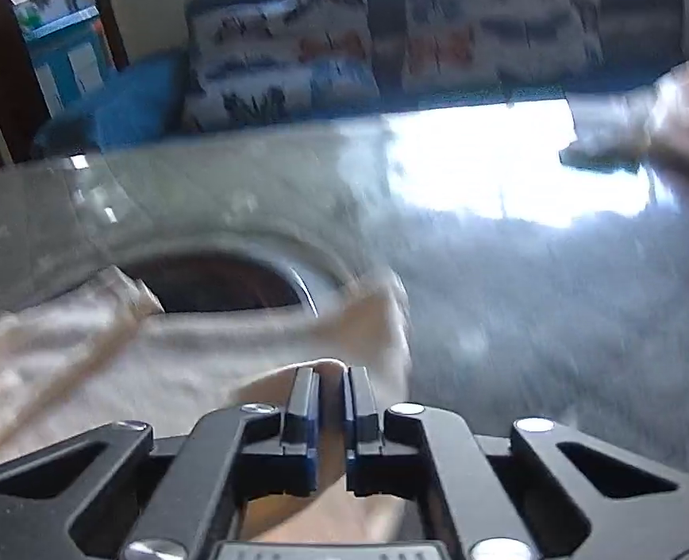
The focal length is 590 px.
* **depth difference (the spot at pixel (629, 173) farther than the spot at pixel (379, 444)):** 30.4cm
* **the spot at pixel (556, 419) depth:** 24.1cm
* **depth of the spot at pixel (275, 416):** 10.3cm
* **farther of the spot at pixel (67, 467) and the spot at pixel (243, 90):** The spot at pixel (243, 90)
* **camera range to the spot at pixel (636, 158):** 41.7cm
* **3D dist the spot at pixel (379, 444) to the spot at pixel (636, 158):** 40.9cm
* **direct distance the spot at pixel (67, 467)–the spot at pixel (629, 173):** 42.4cm
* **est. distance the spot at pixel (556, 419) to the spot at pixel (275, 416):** 17.7cm
